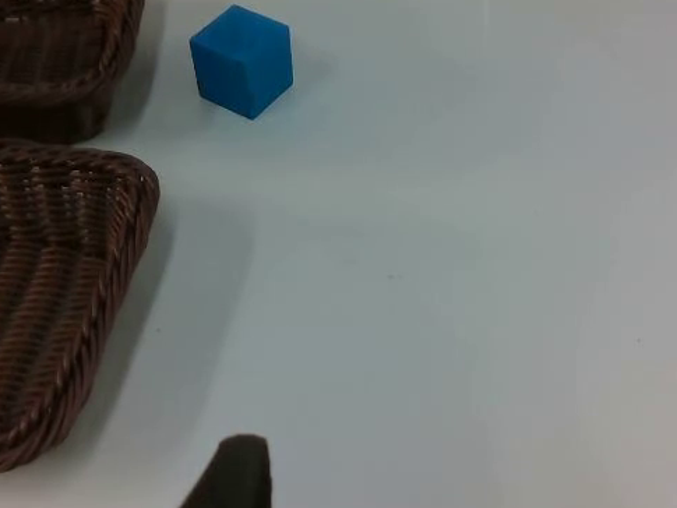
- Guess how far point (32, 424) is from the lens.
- The camera depth at point (32, 424) is 36.8 centimetres.
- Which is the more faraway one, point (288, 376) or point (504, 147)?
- Of point (288, 376) and point (504, 147), the more distant from the viewpoint is point (504, 147).
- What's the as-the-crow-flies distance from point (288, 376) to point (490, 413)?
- The distance separating point (288, 376) and point (490, 413) is roughly 10.6 centimetres.
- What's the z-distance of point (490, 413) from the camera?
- Relative to the camera, point (490, 413) sits at a depth of 43.2 centimetres.
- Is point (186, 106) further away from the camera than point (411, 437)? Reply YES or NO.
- YES
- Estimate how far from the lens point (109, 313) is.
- In this image, the depth of point (109, 313) is roughly 41.2 centimetres.
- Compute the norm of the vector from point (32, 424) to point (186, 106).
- The vector from point (32, 424) to point (186, 106) has a length of 29.2 centimetres.
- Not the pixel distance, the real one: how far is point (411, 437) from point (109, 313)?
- In the real scene, point (411, 437) and point (109, 313) are separated by 16.1 centimetres, point to point.
